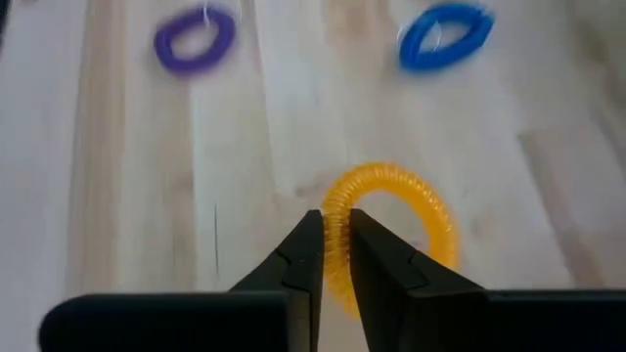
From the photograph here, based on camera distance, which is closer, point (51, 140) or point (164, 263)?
point (164, 263)

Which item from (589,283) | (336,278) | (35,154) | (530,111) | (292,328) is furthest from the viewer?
(35,154)

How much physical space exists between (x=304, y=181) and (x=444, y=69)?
0.104m

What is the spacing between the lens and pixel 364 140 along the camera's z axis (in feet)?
0.578

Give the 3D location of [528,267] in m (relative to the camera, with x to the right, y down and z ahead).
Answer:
(0.102, 0.043, 0.148)

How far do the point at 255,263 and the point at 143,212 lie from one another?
7.2 centimetres

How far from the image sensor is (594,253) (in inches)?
5.76

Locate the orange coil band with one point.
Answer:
(439, 221)

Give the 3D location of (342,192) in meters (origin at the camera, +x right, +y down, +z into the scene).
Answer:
(0.011, 0.005, 0.108)

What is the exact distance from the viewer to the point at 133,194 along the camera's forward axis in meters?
0.182

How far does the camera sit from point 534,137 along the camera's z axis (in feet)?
0.545

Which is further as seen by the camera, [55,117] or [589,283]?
[55,117]

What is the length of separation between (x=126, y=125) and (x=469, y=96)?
205 millimetres

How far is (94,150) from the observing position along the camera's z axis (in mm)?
194

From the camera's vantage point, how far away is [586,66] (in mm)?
175

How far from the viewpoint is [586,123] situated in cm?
16.6

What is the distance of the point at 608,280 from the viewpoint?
14.3cm

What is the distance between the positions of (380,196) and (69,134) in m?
0.195
